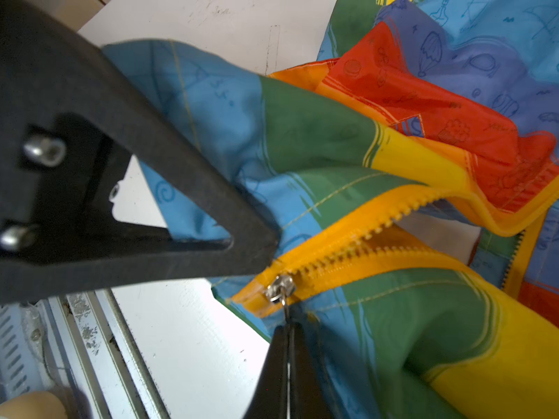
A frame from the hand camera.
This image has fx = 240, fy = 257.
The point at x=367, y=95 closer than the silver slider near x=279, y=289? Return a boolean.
false
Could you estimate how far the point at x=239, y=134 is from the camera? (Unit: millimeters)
Depth: 80 mm.
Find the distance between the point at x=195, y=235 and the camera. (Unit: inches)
Close to 3.2 in.
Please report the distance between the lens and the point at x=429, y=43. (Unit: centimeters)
I'd estimate 18.4 cm.
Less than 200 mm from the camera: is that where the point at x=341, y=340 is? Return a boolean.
true
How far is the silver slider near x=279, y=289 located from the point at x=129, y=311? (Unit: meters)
~0.221 m
